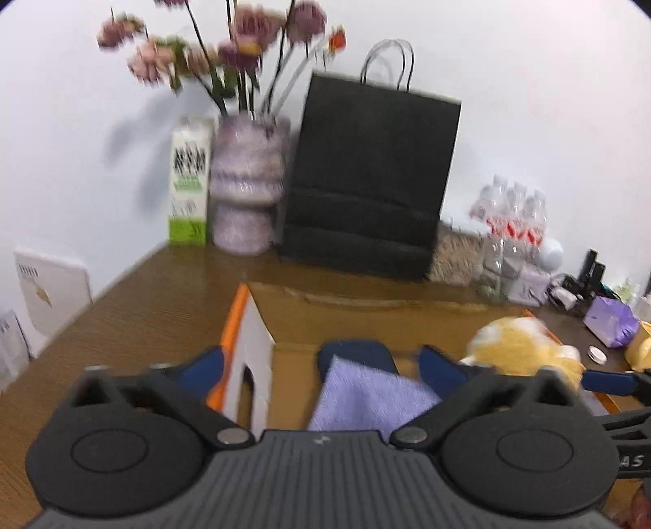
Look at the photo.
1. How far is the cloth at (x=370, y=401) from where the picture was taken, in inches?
8 inches
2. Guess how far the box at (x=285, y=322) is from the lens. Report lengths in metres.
0.30 metres
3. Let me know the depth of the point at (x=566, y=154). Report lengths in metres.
0.53 metres
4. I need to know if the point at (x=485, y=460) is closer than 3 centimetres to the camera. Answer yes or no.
No
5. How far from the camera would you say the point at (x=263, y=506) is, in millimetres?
39 millimetres
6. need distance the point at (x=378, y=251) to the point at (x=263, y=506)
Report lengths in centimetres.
50 centimetres
